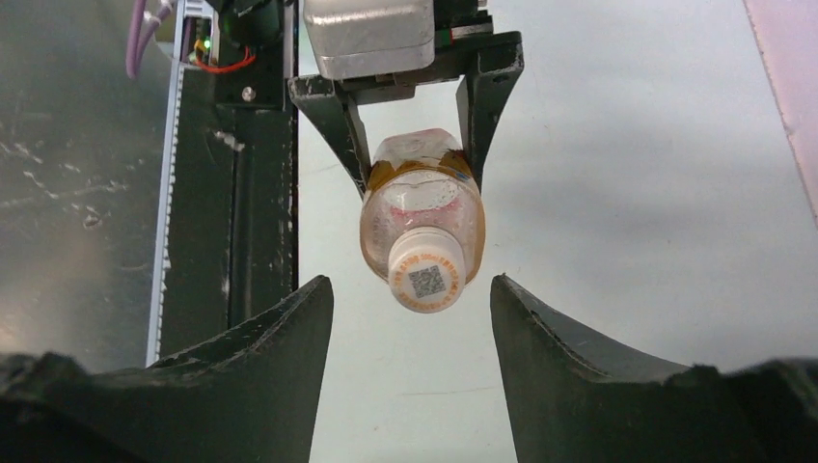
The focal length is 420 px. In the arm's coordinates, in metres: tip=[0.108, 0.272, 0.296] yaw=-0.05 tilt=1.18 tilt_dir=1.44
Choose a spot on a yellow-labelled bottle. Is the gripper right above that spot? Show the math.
Yellow-labelled bottle: pixel (422, 216)
Going straight down, the gripper lands at: (406, 285)
Offset right in the picture ≈ 0.009 m
Offset up in the picture ≈ 0.033 m
Picture right, in the arm's axes = (cos(yaw), sin(yaw)) = (cos(-0.05), sin(-0.05)) = (0.999, -0.050)
Picture up, in the arm's axes = (-sin(yaw), cos(yaw)) = (0.050, 0.999)
Move = offset right * picture right + offset up * picture up = 0.009 * (0.999, -0.050) + 0.033 * (0.050, 0.999) = (0.011, 0.033) m
Goal = tip + move = (0.108, 0.272) + (0.011, 0.033) = (0.119, 0.305) m
Length of the move = sqrt(0.011^2 + 0.033^2) = 0.035 m
Lined up (within 0.02 m)? 0.035 >= 0.02, so no
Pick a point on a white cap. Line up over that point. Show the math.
White cap: pixel (427, 262)
Going straight down, the gripper lands at: (406, 285)
Offset right in the picture ≈ 0.008 m
Offset up in the picture ≈ 0.007 m
Picture right, in the arm's axes = (cos(yaw), sin(yaw)) = (cos(-0.05), sin(-0.05)) = (0.999, -0.050)
Picture up, in the arm's axes = (-sin(yaw), cos(yaw)) = (0.050, 0.999)
Move = offset right * picture right + offset up * picture up = 0.008 * (0.999, -0.050) + 0.007 * (0.050, 0.999) = (0.008, 0.007) m
Goal = tip + move = (0.108, 0.272) + (0.008, 0.007) = (0.116, 0.279) m
Length of the move = sqrt(0.008^2 + 0.007^2) = 0.011 m
Lined up to begin with (within 0.02 m)? 0.011 < 0.02, so yes
